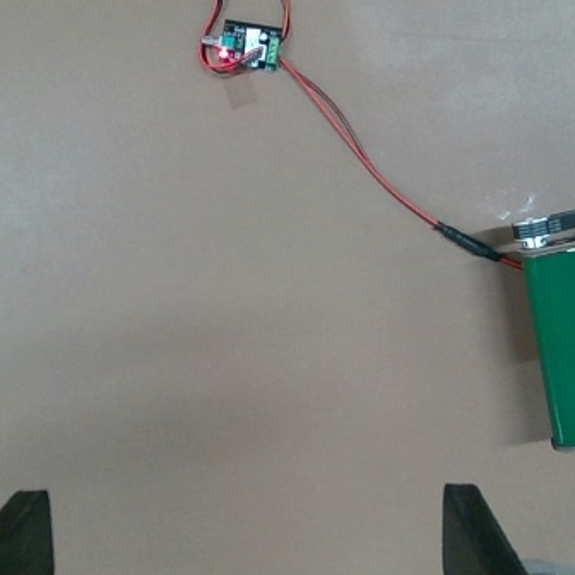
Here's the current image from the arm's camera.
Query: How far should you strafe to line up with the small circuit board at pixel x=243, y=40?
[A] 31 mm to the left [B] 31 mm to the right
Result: A
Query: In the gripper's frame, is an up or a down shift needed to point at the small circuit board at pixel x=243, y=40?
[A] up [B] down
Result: A
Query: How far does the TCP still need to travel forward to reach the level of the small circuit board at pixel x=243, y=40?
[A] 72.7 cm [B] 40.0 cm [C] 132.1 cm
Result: B
